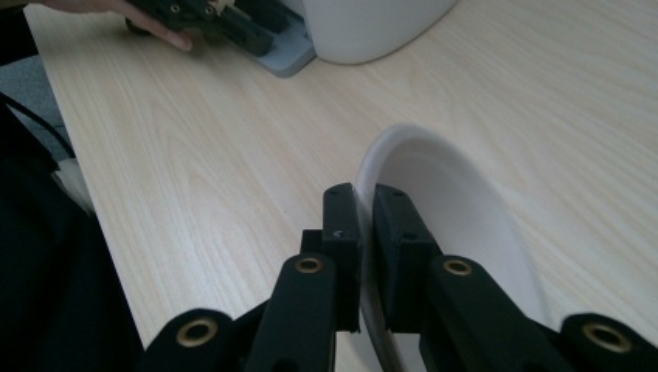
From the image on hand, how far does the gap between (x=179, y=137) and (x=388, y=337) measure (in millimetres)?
228

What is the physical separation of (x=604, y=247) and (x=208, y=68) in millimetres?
305

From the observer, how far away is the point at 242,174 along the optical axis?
0.769ft

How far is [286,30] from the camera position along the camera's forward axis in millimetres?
276

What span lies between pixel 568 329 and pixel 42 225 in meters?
0.363

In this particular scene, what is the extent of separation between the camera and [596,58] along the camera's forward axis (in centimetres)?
24.7

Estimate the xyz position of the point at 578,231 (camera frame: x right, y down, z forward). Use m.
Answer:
(0.143, 0.026, 0.192)

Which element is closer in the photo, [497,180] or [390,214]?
[390,214]

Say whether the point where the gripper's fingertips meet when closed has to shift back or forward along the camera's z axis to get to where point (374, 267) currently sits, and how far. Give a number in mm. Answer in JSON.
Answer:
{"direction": "back", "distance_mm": 25}

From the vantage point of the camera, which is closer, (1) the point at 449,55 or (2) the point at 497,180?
(2) the point at 497,180

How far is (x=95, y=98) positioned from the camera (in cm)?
28.4

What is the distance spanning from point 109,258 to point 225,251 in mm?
148

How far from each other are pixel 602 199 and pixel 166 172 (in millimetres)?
283

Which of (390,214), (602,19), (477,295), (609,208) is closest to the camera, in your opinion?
(477,295)

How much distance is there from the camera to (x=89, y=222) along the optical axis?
12.03 inches

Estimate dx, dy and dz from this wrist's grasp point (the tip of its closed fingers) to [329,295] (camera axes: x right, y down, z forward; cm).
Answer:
(-0.9, 1.3, -5.1)

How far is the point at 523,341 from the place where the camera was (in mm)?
50

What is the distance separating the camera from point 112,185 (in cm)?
24.1

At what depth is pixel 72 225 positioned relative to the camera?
293mm

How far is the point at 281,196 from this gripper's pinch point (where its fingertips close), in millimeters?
118

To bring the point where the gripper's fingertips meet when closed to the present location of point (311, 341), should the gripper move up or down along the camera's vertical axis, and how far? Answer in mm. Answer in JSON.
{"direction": "down", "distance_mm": 17}

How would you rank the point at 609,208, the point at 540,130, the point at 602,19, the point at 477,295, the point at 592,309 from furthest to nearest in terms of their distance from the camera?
the point at 602,19
the point at 540,130
the point at 609,208
the point at 592,309
the point at 477,295

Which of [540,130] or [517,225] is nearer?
[517,225]

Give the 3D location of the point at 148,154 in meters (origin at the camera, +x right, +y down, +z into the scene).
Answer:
(-0.135, -0.024, 0.251)

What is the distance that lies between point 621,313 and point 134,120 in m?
0.341

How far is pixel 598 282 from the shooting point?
179 millimetres

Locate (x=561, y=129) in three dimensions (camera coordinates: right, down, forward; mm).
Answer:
(155, -38, 223)
